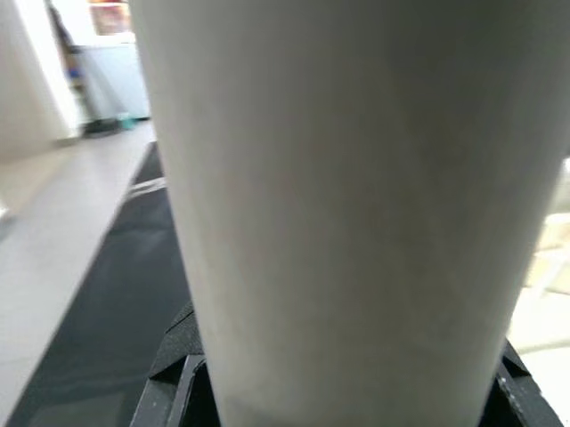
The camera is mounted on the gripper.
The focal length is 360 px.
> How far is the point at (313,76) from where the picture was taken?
4.3 cm.
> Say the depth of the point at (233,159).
4.8 cm.
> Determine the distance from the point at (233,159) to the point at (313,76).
1.5 cm.
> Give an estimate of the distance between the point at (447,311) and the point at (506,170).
2.1 cm.
